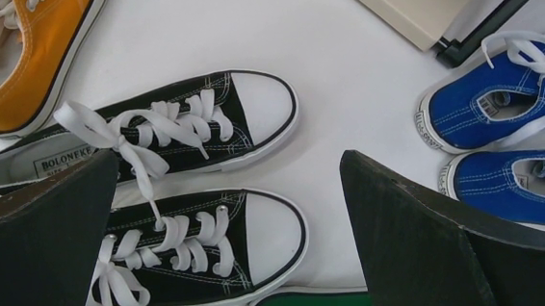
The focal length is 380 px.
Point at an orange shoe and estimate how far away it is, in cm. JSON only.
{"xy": [40, 7], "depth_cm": 30.9}
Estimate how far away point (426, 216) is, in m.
0.09
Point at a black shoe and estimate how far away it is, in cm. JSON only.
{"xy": [227, 246], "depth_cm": 27.3}
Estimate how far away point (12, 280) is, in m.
0.08
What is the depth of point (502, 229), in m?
0.08
